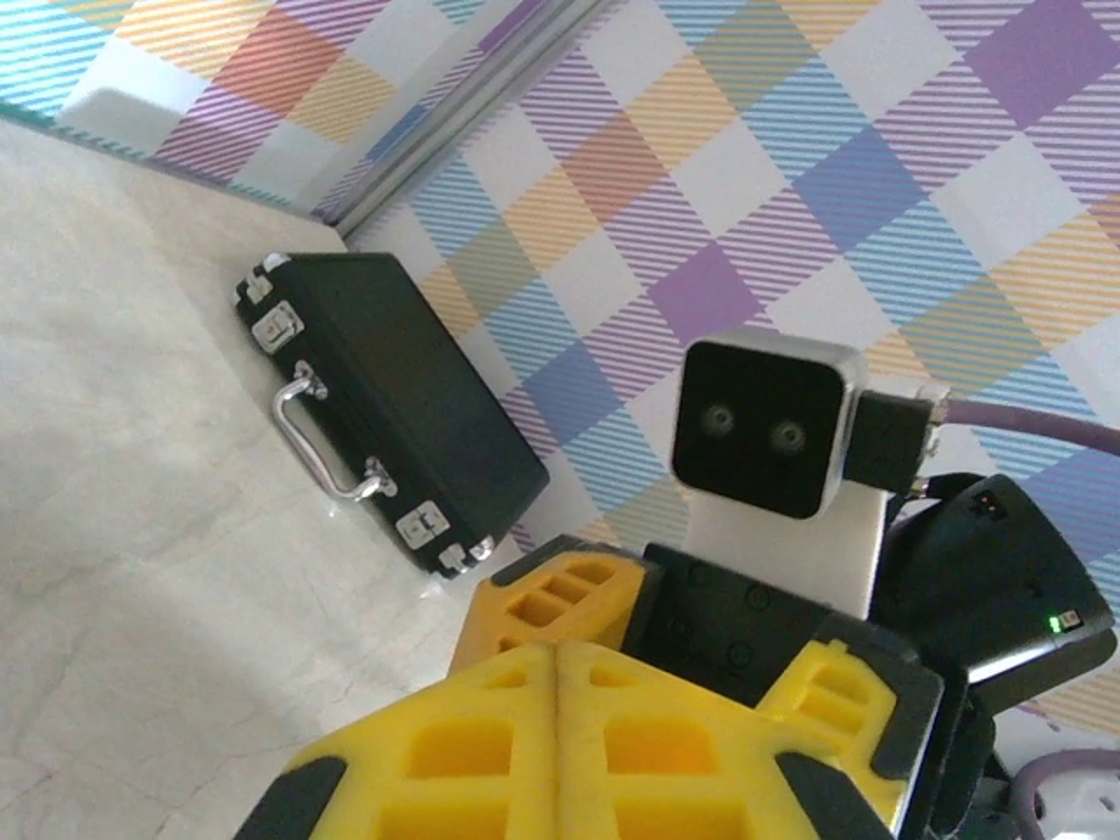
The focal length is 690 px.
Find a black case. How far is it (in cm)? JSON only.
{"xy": [406, 412], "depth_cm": 56.2}
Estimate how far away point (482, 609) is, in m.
0.141
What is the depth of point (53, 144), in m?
0.503
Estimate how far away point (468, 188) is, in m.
0.801
